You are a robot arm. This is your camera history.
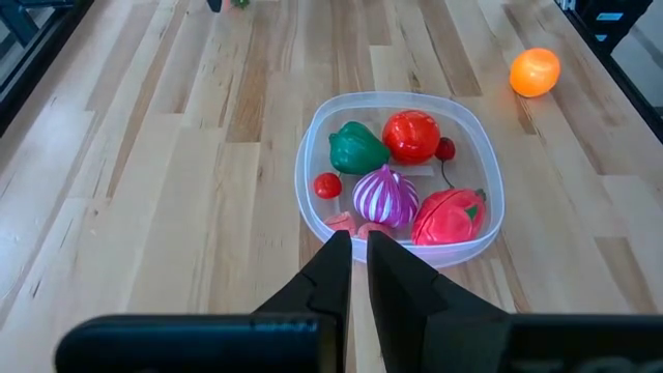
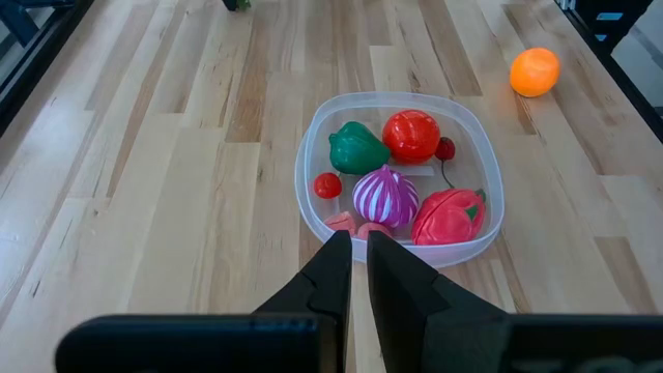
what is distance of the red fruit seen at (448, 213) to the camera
26.7 centimetres
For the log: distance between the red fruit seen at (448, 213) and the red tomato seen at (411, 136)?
8.4 centimetres
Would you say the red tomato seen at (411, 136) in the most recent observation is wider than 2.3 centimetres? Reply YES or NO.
YES
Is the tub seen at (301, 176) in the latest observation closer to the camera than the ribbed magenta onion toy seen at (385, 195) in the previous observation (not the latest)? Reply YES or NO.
NO
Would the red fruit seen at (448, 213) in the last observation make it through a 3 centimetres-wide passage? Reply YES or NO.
NO
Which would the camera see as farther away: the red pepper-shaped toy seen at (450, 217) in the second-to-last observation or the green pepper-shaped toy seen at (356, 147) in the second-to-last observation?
the green pepper-shaped toy
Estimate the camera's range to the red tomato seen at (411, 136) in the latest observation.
31.1 centimetres
